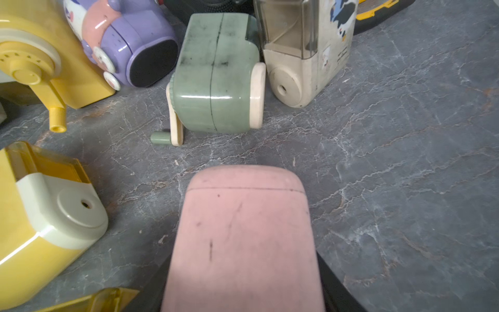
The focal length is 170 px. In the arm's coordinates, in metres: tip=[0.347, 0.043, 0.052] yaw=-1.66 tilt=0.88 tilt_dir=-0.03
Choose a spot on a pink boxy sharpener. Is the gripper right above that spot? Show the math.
Pink boxy sharpener: at (242, 229)
Where the gripper would land: (247, 252)
Error right in the image ≈ 0.000 m
Error up in the image ≈ 0.010 m
Image right, in the arm's axes = (cos(yaw), sin(yaw)) = (cos(-1.66), sin(-1.66)) = (-0.089, -0.996)
Image up, in the arm's axes = (-sin(yaw), cos(yaw)) = (0.996, -0.089)
Move = error right * image right + error up * image up = 0.000 * (-0.089, -0.996) + 0.010 * (0.996, -0.089) = (0.010, -0.001) m
Goal = tip + move = (0.347, 0.043) + (0.010, -0.001) = (0.357, 0.042) m
Distance to move = sqrt(0.010^2 + (-0.001)^2) = 0.010 m
Lined up (within 0.02 m)? 0.010 < 0.02, so yes
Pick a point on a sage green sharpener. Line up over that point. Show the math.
Sage green sharpener: at (216, 80)
Where the gripper would land: (247, 252)
Error right in the image ≈ -0.021 m
Error up in the image ≈ 0.100 m
Image right, in the arm's axes = (cos(yaw), sin(yaw)) = (cos(-1.66), sin(-1.66)) = (-0.089, -0.996)
Image up, in the arm's axes = (-sin(yaw), cos(yaw)) = (0.996, -0.089)
Move = error right * image right + error up * image up = -0.021 * (-0.089, -0.996) + 0.100 * (0.996, -0.089) = (0.101, 0.012) m
Goal = tip + move = (0.347, 0.043) + (0.101, 0.012) = (0.448, 0.055) m
Distance to move = sqrt(0.101^2 + 0.012^2) = 0.102 m
Already lined up (within 0.02 m)? 0.102 >= 0.02, so no
